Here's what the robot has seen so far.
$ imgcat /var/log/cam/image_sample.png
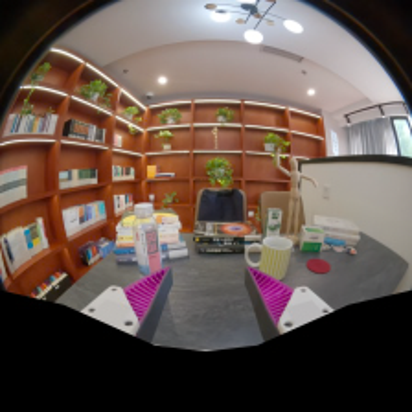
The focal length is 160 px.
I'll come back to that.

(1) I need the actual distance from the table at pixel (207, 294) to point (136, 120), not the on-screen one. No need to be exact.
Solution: around 9 feet
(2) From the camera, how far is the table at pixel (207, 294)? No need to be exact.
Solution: around 1 foot
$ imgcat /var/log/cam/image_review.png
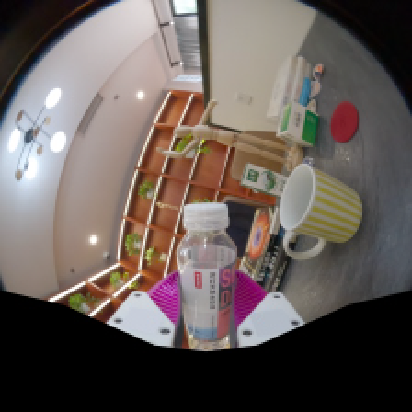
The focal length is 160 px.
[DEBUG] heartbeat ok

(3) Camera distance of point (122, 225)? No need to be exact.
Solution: around 8 feet
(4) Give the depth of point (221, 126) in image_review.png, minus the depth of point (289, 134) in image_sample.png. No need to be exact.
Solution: -3 feet
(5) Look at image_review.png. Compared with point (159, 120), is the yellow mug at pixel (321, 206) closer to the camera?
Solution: yes
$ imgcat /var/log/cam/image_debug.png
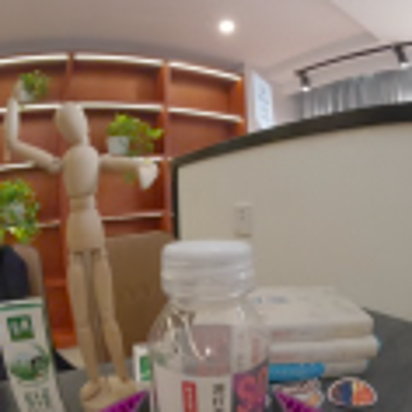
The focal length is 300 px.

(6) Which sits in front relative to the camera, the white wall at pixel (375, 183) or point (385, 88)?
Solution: the white wall at pixel (375, 183)
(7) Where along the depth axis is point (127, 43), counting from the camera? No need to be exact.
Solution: around 7 feet
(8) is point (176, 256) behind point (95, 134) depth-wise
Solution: no
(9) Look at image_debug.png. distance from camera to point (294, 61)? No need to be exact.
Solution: around 9 feet
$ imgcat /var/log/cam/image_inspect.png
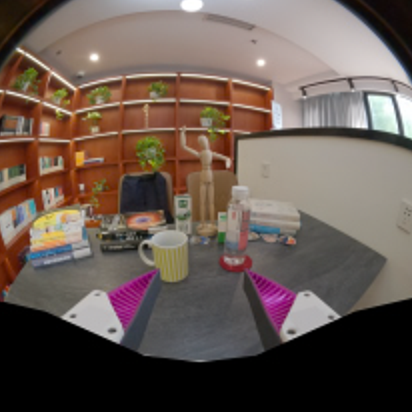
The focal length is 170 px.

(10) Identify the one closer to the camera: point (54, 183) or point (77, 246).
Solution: point (77, 246)
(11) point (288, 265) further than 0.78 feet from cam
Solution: yes
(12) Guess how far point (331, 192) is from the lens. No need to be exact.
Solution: around 2 feet
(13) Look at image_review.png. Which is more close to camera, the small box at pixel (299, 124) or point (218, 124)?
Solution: the small box at pixel (299, 124)
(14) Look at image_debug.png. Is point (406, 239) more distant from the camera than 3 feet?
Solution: no
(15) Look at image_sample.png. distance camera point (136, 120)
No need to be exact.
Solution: around 7 feet
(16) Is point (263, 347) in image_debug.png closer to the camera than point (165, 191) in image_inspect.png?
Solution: yes
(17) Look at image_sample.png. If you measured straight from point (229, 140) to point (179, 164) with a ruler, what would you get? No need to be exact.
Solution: around 3 feet
